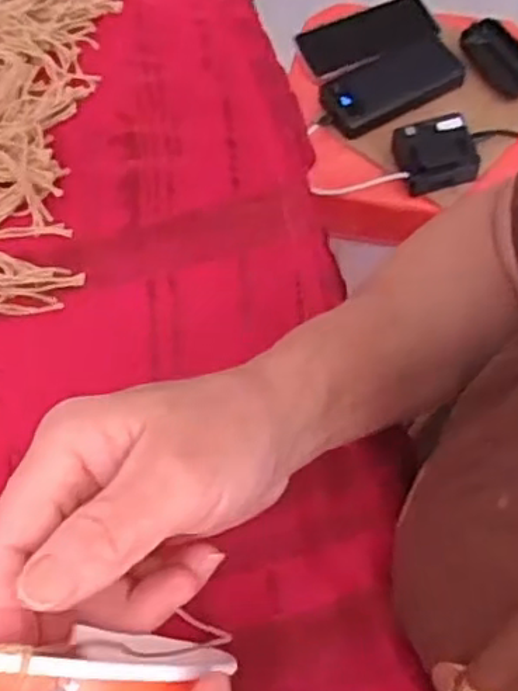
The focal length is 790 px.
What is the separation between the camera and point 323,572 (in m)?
0.371

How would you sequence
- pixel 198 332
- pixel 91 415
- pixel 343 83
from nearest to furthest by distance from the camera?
pixel 91 415
pixel 198 332
pixel 343 83

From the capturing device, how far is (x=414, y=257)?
38.7 cm

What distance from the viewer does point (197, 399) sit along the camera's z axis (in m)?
0.265

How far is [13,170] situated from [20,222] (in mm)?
32

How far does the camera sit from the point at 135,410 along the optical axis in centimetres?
25.6

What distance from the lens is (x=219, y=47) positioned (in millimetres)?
508

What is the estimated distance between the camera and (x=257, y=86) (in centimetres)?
49.5

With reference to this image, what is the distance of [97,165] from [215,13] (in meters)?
0.134

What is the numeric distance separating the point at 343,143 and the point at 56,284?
1.706 feet

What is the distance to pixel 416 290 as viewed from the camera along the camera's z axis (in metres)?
0.367

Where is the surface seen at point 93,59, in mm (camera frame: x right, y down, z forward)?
(-109, -188, 521)

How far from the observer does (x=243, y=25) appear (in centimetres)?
51.2

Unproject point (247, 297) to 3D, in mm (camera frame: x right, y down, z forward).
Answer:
(-6, -27, 446)

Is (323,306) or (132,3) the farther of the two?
(132,3)

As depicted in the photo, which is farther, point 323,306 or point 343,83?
point 343,83

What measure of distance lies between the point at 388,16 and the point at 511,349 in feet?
2.506

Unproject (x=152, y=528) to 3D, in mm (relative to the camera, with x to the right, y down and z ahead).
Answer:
(-33, 56, 242)

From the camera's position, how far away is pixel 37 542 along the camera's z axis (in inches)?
9.64

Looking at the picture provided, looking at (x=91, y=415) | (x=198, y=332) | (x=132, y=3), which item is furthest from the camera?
(x=132, y=3)

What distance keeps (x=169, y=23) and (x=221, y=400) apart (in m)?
0.349

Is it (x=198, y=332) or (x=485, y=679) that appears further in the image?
(x=198, y=332)

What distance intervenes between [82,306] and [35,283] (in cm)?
3.3
